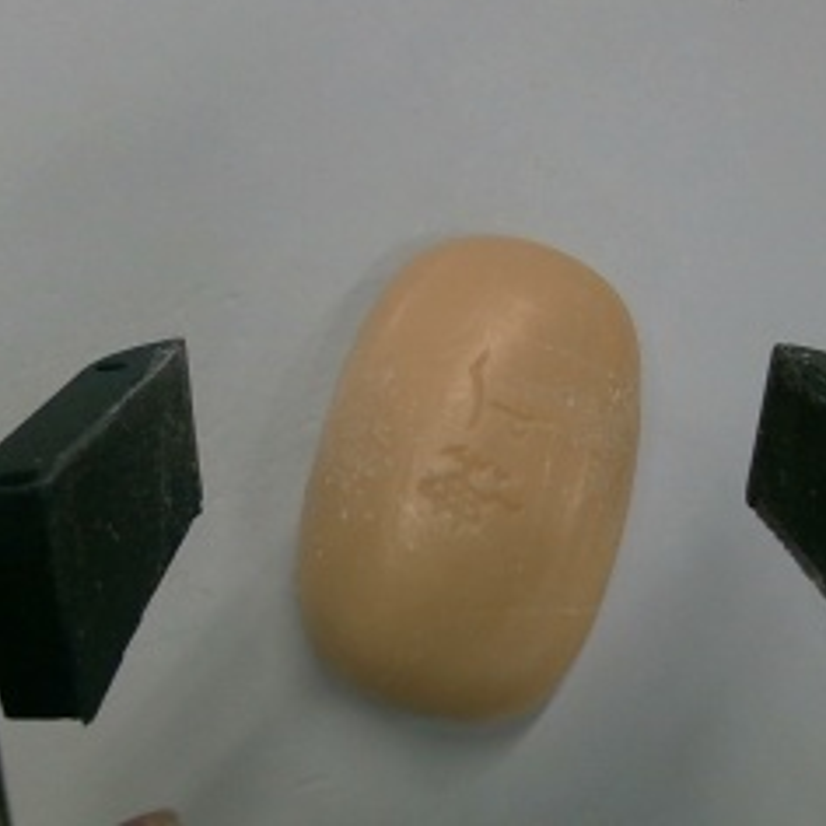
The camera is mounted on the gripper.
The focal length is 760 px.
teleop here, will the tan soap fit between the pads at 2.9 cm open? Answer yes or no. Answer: No.
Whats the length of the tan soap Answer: 9.0 cm.
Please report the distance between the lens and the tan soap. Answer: 13.3 cm.
